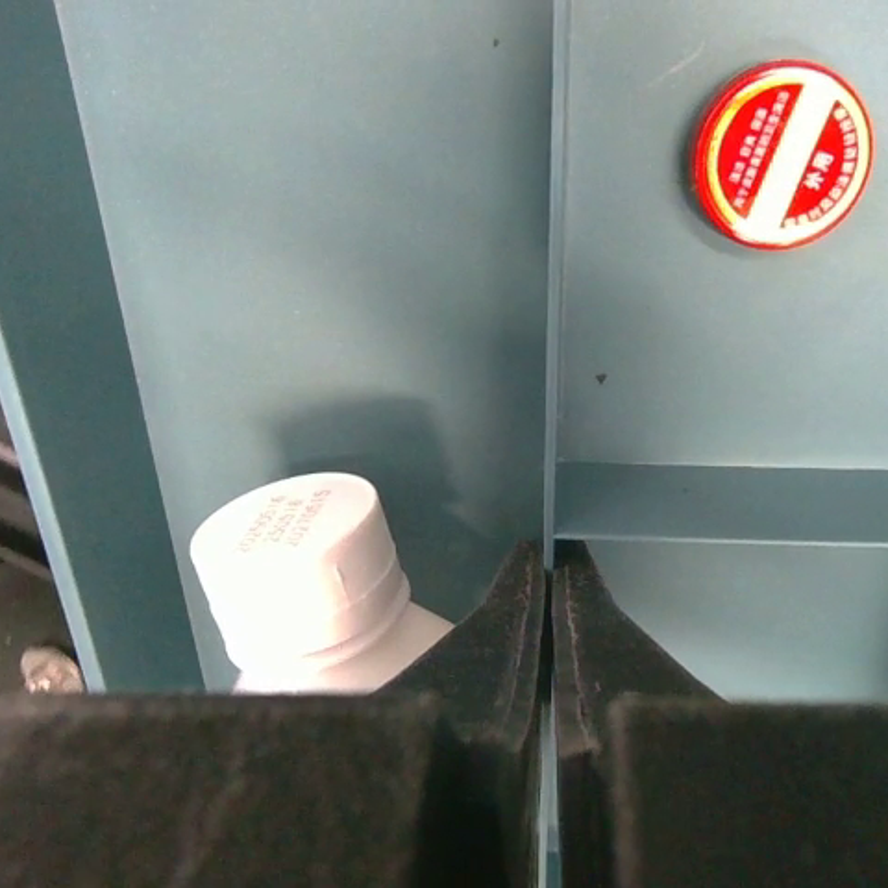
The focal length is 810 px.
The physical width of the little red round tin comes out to 2.6 cm.
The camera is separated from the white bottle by 11.7 cm.
